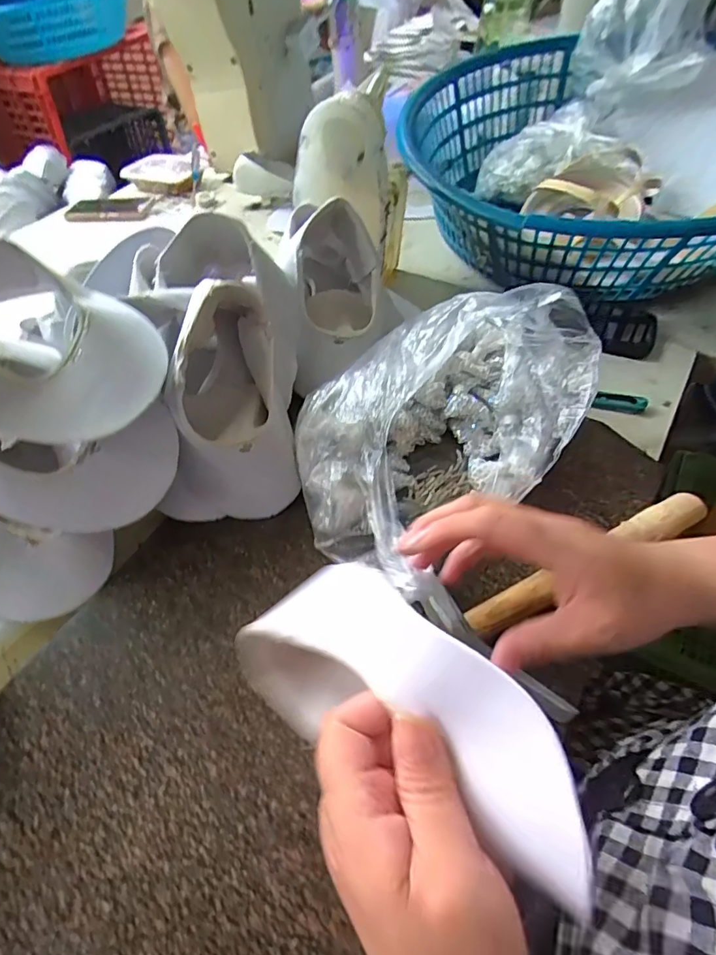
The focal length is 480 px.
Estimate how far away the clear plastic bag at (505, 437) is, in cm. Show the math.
Endpoints: (315, 546), (574, 296)
True size ≈ 30.4 cm
Apparent size = sqrt((574 - 315)^2 + (546 - 296)^2) = 360 px
Distance = focal length * true size / apparent size = 480 * 30.4 / 360 = 40.5 cm
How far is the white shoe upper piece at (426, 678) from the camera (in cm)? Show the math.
Endpoints: (241, 628), (591, 908)
True size ≈ 20.9 cm
Apparent size = sqrt((591 - 241)^2 + (908 - 628)^2) = 448 px
Distance = focal length * true size / apparent size = 480 * 20.9 / 448 = 22.4 cm
